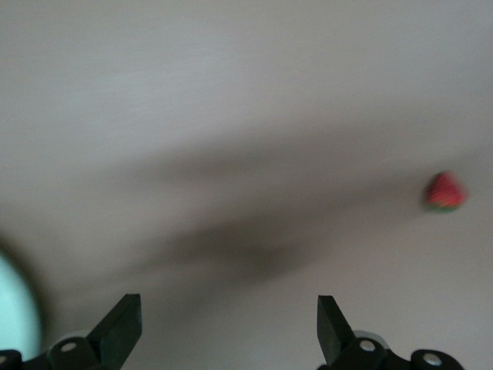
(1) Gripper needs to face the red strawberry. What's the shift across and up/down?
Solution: Shift it 8.0 inches to the right and 1.8 inches up.
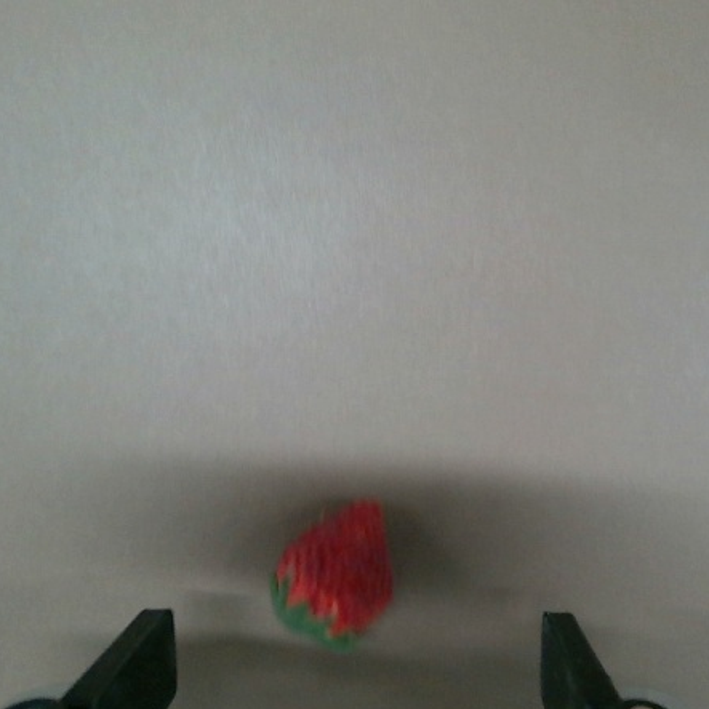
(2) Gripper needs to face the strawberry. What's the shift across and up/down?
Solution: Shift it 0.3 inches to the left and 0.5 inches up.
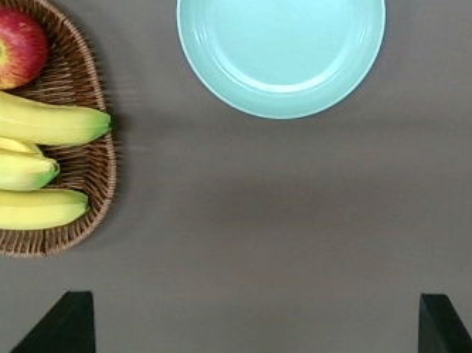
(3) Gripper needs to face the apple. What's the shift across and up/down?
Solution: Shift it 10.0 inches to the left and 3.3 inches up.
